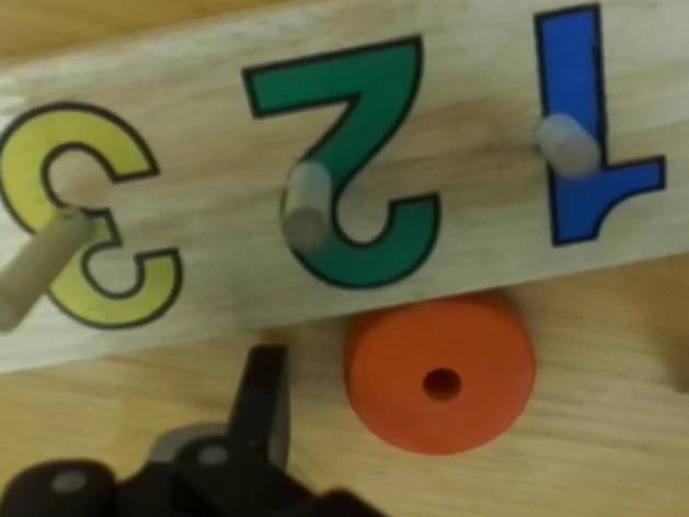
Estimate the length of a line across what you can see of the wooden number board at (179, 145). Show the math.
Real size ≈ 5.5 cm
Endpoints: (158, 34), (216, 334)
Size in pixels = √((216 − 158)² + (334 − 34)²) = 306 px
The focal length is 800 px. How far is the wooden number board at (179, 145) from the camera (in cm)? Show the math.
Depth = focal length × real size / size in pixels = 800 × 5.5 / 306 = 14.4 cm
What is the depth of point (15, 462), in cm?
17.5
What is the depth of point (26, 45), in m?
0.134
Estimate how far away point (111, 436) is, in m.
0.172
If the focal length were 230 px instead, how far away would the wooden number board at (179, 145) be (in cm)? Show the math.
Depth = focal length × real size / size in pixels = 230 × 5.5 / 306 = 4.1 cm
